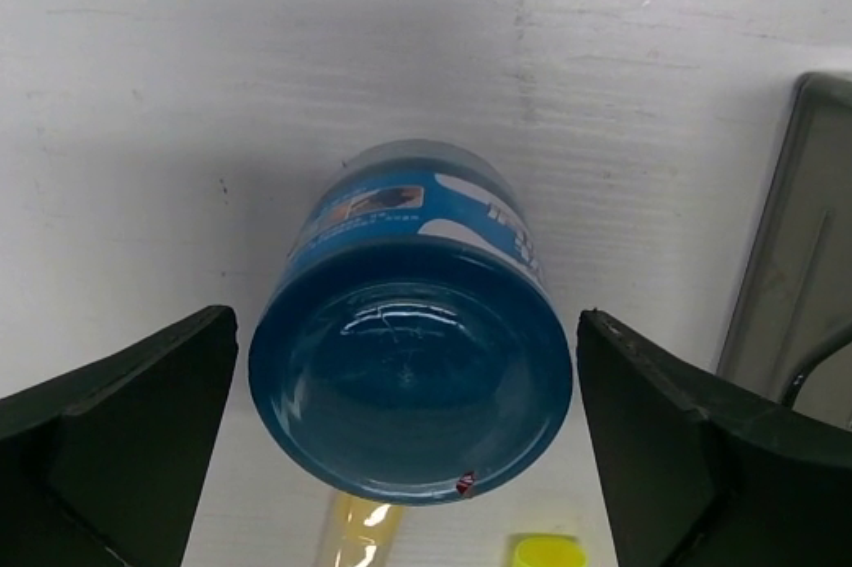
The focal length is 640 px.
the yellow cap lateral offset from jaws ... 5.0 centimeters right
